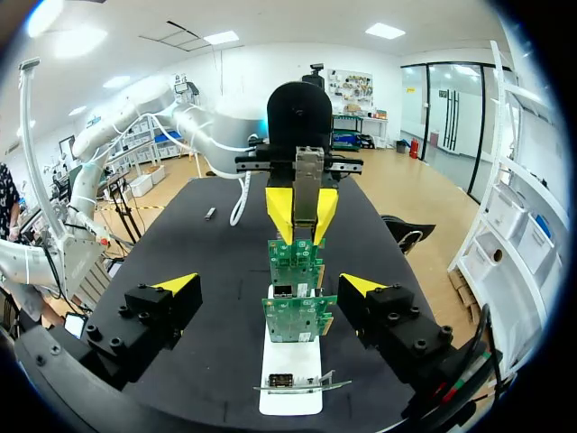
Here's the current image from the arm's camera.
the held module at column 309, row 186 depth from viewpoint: 10.4 cm
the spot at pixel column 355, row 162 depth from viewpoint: 18.7 cm
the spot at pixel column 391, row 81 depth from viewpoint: 316.7 cm
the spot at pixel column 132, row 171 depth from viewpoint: 354.0 cm
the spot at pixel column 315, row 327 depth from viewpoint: 17.7 cm
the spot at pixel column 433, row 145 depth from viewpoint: 297.1 cm
